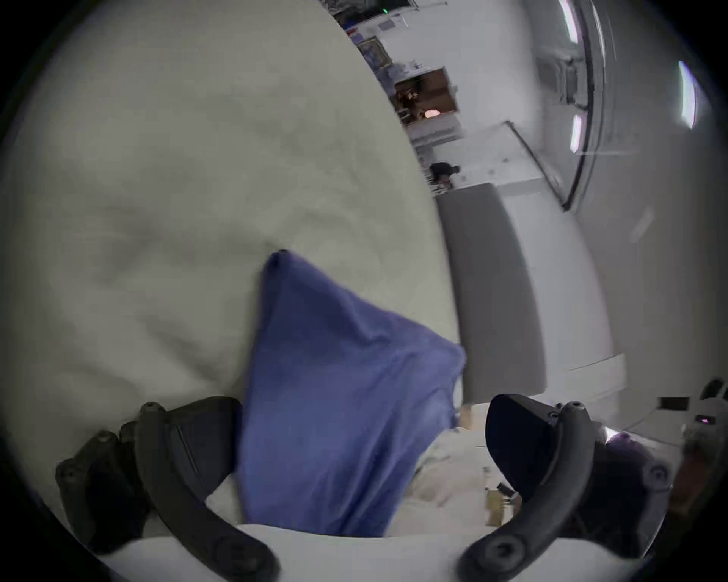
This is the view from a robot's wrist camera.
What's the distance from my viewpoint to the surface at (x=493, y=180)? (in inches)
251.2 in
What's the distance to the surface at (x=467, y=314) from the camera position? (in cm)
112.7 cm
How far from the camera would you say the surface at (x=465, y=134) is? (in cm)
563.3 cm
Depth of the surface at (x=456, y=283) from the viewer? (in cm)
121.9 cm
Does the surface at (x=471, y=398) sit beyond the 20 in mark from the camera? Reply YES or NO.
YES
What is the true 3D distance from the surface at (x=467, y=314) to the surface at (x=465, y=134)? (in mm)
7724 mm
